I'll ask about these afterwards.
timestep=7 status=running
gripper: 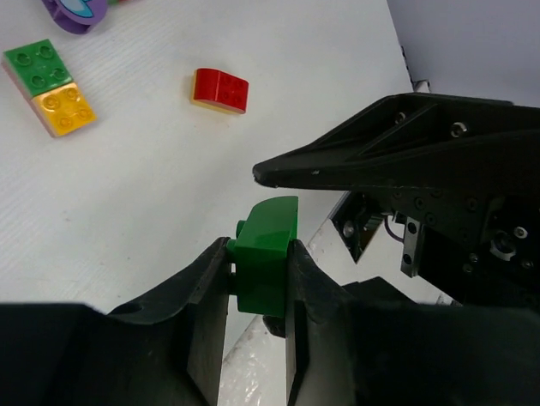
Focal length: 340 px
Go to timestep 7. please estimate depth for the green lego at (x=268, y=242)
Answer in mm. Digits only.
124
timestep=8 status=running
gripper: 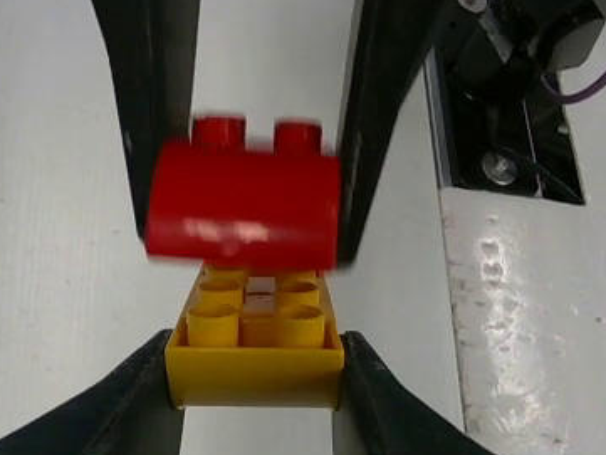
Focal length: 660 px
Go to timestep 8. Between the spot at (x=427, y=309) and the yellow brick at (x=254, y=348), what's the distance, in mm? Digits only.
333
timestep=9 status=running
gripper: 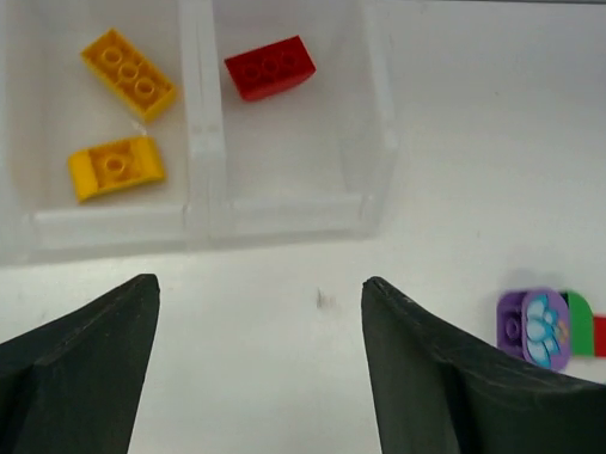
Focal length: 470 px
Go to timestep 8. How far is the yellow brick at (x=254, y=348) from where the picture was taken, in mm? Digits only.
116
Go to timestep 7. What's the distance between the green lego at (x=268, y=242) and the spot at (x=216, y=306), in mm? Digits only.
30
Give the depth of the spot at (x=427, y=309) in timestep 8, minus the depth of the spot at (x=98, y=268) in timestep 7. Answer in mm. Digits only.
119
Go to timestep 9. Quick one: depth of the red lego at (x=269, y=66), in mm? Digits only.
353
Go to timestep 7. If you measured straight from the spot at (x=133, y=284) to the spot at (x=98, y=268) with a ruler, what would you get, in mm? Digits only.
40
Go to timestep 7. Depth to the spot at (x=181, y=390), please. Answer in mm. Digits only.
72
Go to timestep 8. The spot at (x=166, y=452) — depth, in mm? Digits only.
122
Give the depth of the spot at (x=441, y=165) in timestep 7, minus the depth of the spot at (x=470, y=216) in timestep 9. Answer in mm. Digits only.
-275
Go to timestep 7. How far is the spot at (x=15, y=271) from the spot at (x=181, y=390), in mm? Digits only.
279
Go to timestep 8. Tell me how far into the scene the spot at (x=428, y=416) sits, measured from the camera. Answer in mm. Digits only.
95
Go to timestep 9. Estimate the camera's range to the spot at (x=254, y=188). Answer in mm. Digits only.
350
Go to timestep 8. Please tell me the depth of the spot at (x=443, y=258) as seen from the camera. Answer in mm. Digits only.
456
